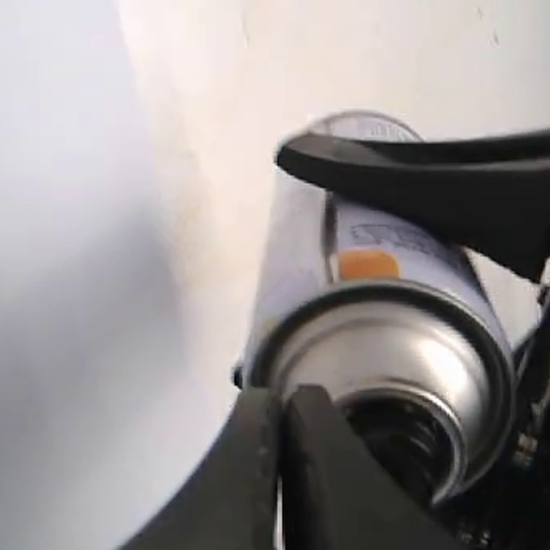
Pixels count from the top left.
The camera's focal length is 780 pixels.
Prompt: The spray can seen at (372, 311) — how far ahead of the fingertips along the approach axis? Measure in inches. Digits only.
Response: 2.1

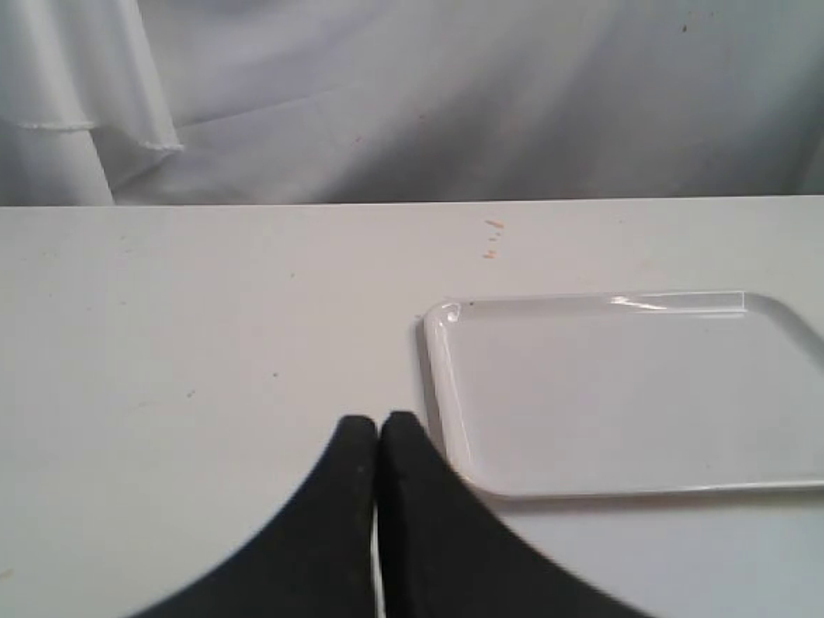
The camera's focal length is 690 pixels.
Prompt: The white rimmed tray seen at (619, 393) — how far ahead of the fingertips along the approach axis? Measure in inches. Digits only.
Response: 11.2

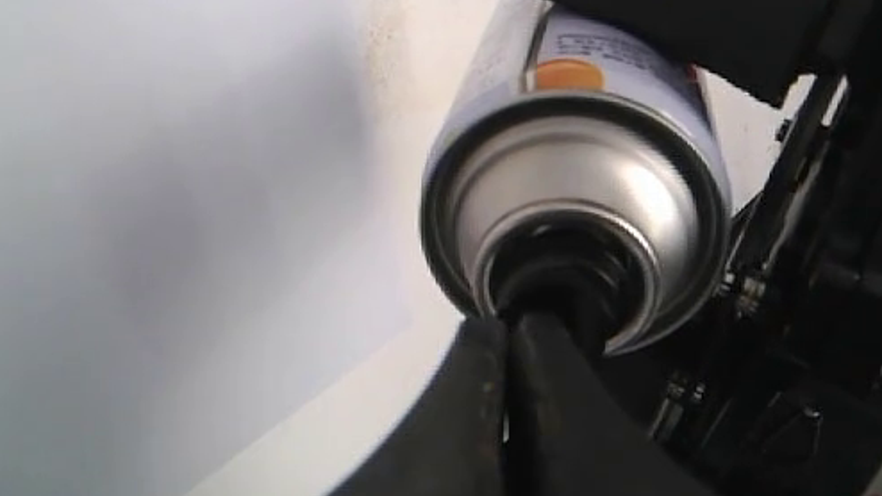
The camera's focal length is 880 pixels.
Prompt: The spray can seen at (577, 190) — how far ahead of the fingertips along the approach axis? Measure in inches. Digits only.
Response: 1.8

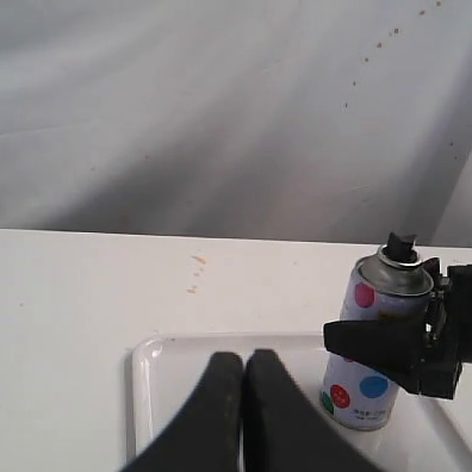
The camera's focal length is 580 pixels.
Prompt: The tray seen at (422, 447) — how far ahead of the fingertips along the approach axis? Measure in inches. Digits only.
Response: 11.6

